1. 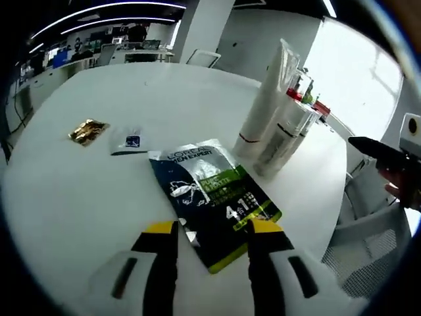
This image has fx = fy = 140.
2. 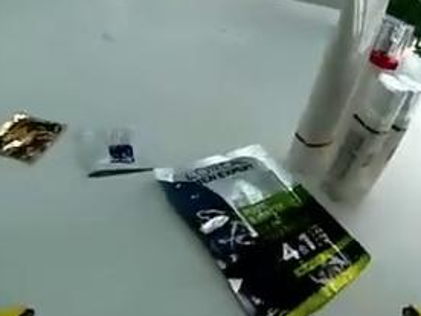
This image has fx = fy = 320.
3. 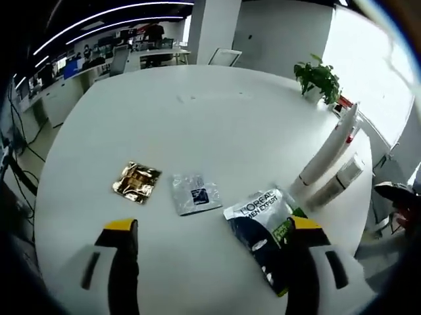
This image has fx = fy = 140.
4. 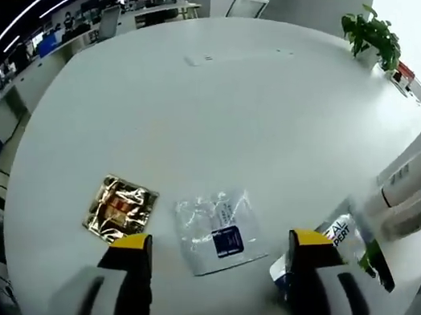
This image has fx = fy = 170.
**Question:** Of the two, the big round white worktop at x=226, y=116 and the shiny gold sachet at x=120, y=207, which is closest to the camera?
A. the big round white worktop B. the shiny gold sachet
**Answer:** B

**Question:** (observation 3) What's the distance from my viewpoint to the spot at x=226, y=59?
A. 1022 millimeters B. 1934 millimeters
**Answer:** A

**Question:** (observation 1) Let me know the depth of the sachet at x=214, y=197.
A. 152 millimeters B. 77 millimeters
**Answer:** A

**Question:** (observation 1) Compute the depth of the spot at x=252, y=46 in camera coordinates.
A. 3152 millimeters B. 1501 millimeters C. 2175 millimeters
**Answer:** C

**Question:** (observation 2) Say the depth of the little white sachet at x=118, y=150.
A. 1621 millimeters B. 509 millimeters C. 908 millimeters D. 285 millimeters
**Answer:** D

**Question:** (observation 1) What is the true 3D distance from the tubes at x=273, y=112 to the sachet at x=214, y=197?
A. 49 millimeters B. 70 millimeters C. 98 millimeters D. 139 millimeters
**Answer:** D

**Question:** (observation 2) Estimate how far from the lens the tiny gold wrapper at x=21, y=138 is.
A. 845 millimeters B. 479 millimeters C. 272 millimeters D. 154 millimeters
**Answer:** C

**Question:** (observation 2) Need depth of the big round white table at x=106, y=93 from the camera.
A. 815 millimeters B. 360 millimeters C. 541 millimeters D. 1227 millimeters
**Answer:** B

